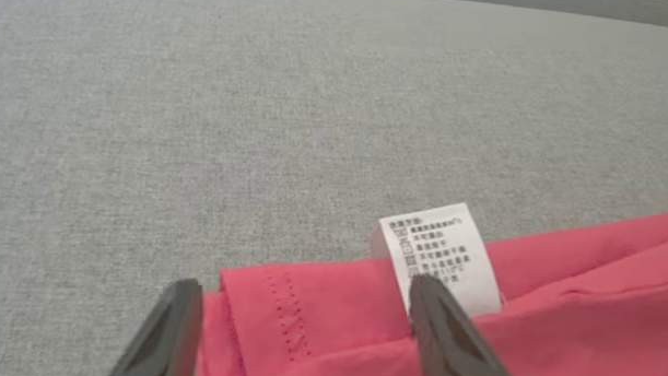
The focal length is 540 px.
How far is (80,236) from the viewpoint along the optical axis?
16.4 centimetres

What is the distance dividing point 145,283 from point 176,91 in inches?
4.01

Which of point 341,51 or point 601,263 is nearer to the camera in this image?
point 601,263

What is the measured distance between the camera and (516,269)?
6.50 inches

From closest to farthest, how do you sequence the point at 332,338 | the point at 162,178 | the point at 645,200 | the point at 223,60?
the point at 332,338, the point at 162,178, the point at 645,200, the point at 223,60

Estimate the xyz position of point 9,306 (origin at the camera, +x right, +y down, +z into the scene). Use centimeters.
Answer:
(-9.2, 3.3, 14.2)

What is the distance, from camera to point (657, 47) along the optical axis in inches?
14.50

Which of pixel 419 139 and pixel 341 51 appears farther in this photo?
pixel 341 51

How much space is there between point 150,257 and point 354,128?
0.103 meters

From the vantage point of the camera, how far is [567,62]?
31.5 cm

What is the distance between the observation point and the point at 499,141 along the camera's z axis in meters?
0.237

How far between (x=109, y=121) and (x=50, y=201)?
46 millimetres

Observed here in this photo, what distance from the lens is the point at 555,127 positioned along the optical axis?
0.835 ft

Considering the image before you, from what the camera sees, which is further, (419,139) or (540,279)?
(419,139)

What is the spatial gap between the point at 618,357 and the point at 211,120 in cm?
16.4

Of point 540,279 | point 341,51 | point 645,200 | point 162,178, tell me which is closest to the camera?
point 540,279

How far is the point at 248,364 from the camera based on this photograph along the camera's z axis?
13.0 cm

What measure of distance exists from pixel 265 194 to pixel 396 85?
10.1 centimetres

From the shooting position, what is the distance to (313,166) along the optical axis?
0.674 feet

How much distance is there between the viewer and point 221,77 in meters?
0.243

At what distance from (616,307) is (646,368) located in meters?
0.023

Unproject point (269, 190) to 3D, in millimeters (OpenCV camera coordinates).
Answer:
(-23, 1, 193)

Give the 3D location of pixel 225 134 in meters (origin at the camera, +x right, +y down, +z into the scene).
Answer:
(-0.043, -0.021, 0.211)
